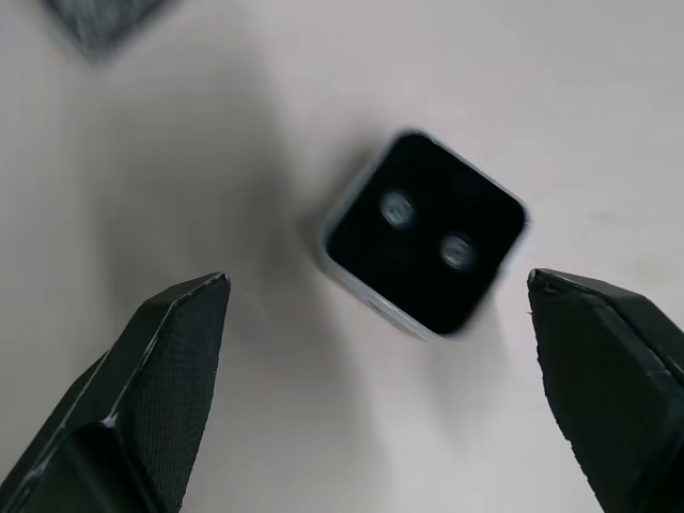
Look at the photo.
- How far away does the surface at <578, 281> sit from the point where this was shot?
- 84 mm
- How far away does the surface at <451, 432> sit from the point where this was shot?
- 126 mm
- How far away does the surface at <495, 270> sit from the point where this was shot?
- 126 mm
